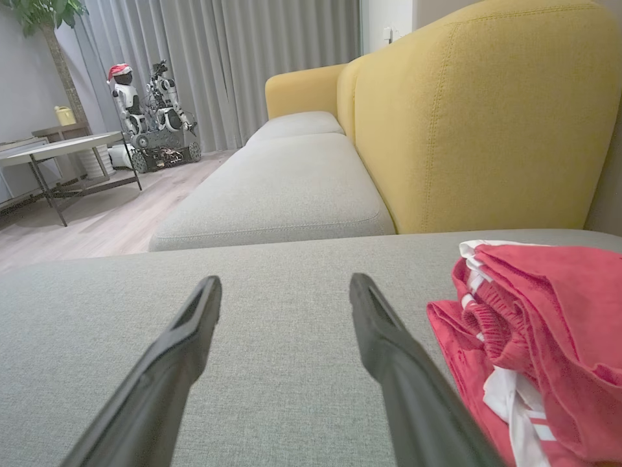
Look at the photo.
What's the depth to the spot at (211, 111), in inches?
142.7 in, roughly.
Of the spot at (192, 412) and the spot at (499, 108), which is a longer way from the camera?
The spot at (499, 108) lies farther out.
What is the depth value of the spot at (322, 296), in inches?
It's 13.7 in away.
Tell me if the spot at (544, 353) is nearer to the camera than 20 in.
yes
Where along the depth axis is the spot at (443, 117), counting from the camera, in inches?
Close to 21.1 in.
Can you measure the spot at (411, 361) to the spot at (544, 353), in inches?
Somewhere around 6.2 in.
